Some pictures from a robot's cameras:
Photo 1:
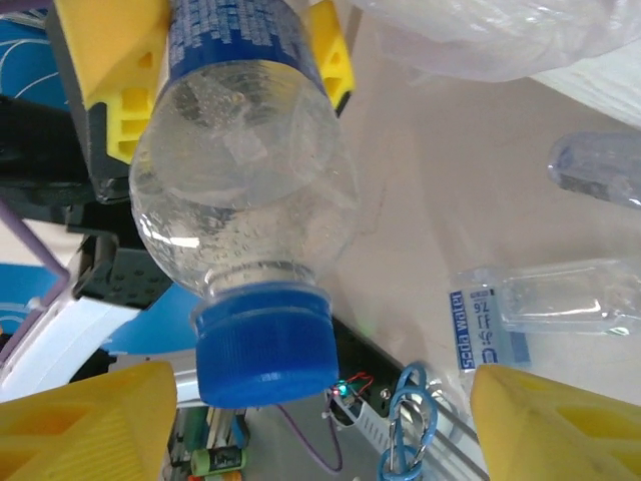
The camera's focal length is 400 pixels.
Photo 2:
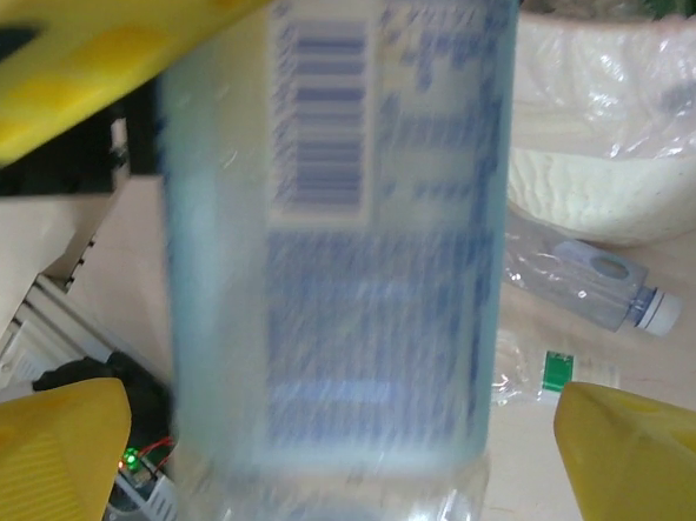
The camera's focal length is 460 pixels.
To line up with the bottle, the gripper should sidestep right.
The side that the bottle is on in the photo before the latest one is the right.
